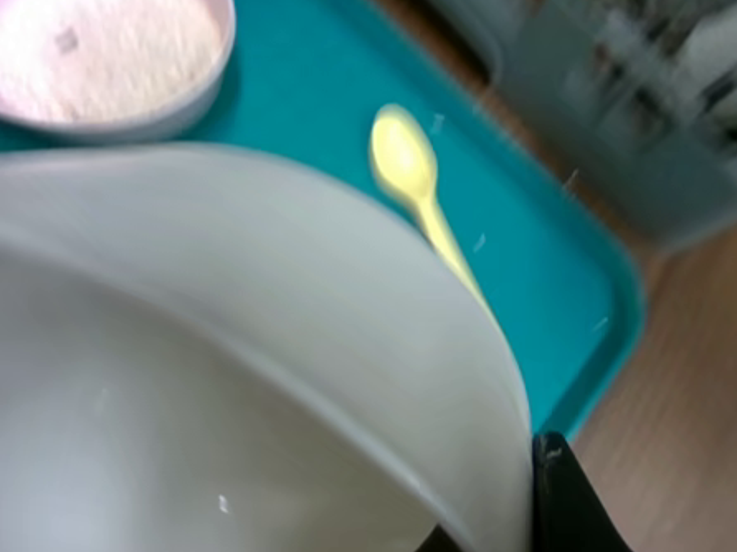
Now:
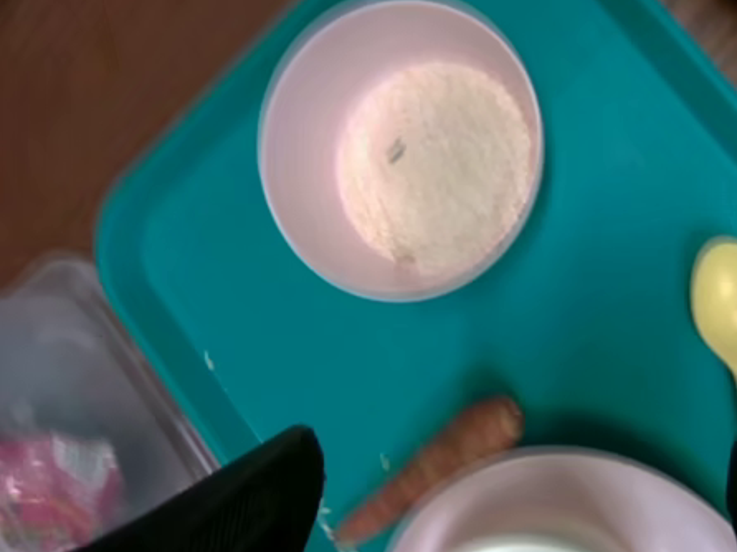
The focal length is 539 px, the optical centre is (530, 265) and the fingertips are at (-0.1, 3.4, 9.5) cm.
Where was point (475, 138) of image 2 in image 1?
[161, 31]
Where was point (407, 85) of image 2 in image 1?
out of view
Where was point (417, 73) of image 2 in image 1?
out of view
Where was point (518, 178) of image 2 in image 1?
[210, 56]
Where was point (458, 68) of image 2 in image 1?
out of view
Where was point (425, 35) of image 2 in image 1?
out of view
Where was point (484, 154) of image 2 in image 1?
[173, 44]
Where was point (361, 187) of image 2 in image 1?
[21, 70]
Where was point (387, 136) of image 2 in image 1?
[56, 26]
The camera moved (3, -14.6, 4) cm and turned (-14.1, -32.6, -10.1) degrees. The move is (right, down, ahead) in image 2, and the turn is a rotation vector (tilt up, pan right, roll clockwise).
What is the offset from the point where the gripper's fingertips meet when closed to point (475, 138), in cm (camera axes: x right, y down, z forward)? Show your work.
In image 1: (161, 31)
Lens distortion: small
Without the rotation = (161, 31) rotated by (14.1, 32.6, 10.1) degrees = (543, -125)
Disparity in y = -125 − 138 = -263 px
Pixels from centre = -125 − 265 = -390 px
Depth = (focal length × move down − pixels from centre × move ahead) ÷ disparity = (539 × (-14.6) − (-390) × 4) ÷ (-263) = (-7869.4 − (-1560)) ÷ (-263) = -6309.4 ÷ (-263) = 24.0 cm
Right of the camera = (x − centre x) × depth ÷ focal length = (475 − 530) × 24.0 ÷ 539 = -2.4 cm
Down from the camera = (y − centre y) × depth ÷ focal length = (138 − 265) × 24.0 ÷ 539 = -5.7 cm
Offset = (right, down, depth) − fingertips = (-2.4, -5.7, 24.0) − (-0.1, 3.4, 9.5) = (-2.3, -9.1, 14.5) cm
If I closed now, would that point be between the fingertips? no
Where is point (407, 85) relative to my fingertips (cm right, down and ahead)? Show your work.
In image 1: out of view, so can't triangulate
Depth by eye ≈ 23.6 cm
Right of the camera = (x − centre x) × depth ÷ focal length = (407 − 530) × 23.6 ÷ 539 = -5.4 cm
Down from the camera = (y − centre y) × depth ÷ focal length = (85 − 265) × 23.6 ÷ 539 = -7.9 cm
Offset = (right, down, depth) − fingertips = (-5.4, -7.9, 23.6) − (-0.1, 3.4, 9.5) = (-5.3, -11.3, 14.1) cm
If I closed now, would that point be between the fingertips? no
